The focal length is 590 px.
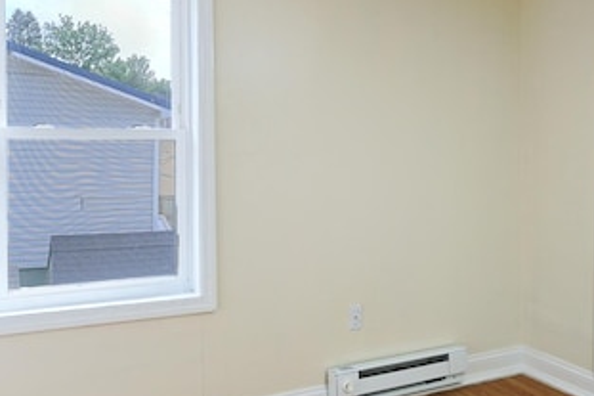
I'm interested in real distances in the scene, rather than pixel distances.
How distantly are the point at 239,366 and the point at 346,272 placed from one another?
681 mm

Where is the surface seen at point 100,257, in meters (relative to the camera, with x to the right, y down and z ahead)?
(-0.84, 0.25, 2.55)

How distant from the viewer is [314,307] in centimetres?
288

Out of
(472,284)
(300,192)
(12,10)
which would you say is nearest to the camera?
(12,10)

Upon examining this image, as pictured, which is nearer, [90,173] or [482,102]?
[90,173]

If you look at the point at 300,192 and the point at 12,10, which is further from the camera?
the point at 300,192

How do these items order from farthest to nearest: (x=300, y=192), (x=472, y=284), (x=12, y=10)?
1. (x=472, y=284)
2. (x=300, y=192)
3. (x=12, y=10)

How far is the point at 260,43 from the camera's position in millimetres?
2667

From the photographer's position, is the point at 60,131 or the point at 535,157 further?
the point at 535,157

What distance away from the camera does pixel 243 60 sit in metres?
2.64

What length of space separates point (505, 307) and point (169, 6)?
2475 mm

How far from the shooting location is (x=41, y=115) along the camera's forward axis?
2382mm

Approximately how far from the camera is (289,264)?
9.24ft

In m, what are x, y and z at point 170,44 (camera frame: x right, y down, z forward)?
(-0.57, -0.69, 2.60)

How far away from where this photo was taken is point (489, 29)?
10.7ft

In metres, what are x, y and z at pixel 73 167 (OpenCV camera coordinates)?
(-0.93, -0.13, 2.46)

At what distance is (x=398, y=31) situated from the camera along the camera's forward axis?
2989 millimetres

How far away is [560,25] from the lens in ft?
10.3

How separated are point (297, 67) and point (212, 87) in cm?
43

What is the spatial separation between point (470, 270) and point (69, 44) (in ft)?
7.77

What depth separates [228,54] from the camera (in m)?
2.60

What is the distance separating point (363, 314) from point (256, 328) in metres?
0.58

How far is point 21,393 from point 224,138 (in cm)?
130
